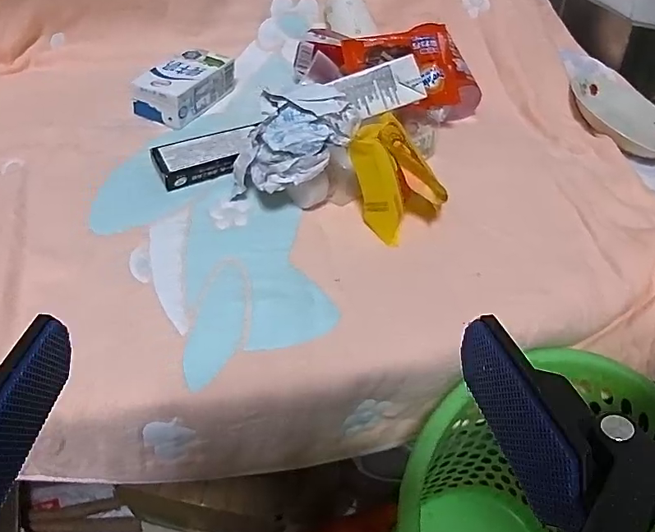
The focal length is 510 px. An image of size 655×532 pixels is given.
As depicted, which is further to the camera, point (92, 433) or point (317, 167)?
point (317, 167)

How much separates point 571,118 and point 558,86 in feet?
0.159

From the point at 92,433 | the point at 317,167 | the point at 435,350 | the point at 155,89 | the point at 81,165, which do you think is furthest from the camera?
the point at 155,89

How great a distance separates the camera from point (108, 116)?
0.486 meters

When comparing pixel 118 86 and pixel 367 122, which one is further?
pixel 118 86

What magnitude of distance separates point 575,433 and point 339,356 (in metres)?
0.256

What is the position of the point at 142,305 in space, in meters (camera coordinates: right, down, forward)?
(-0.126, 0.030, 0.334)

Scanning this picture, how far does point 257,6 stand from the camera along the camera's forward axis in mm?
593

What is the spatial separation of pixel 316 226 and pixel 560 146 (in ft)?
1.048

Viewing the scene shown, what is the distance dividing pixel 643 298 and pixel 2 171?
60.2cm

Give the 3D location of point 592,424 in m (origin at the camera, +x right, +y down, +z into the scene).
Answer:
(0.047, 0.030, 0.078)

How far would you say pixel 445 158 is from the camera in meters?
0.499

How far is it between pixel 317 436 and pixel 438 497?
0.830ft

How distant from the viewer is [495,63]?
1.938 ft

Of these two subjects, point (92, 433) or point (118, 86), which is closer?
point (92, 433)

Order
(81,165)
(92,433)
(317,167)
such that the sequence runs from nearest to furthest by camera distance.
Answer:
(92,433) < (317,167) < (81,165)

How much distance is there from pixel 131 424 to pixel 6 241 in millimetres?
186

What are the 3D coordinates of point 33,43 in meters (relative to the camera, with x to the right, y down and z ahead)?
(-0.384, -0.282, 0.534)

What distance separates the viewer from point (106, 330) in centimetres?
31.4

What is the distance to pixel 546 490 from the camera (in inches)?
3.11

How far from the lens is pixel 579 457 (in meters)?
0.072

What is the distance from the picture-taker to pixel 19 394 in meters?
0.083

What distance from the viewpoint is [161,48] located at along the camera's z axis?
0.584 metres
